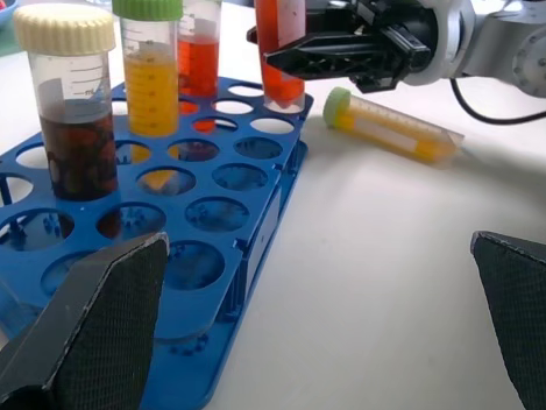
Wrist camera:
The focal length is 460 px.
### Give me the depth of the point at (221, 382). (in inches) Use a full sentence.
The depth of the point at (221, 382) is 7.4 inches.

### What's the depth to the green cap at (337, 107)? (in inches) Use a full sentence.
From the look of it, the green cap at (337, 107) is 15.9 inches from the camera.

### Camera distance of the point at (422, 205)? (in inches) Use a full sentence.
From the look of it, the point at (422, 205) is 12.7 inches from the camera.

### Say whether the point at (526, 380) sits closer to the lens than the point at (299, 217) does.
yep

### Are the camera and the point at (106, 320) separated by more than 4 inches?
nope

### camera to the point at (246, 354) distance pls
(in inches) Use a full sentence.
The camera sees the point at (246, 354) at a depth of 7.9 inches.

### does the point at (42, 218) exceed 4 inches in distance from the camera
yep

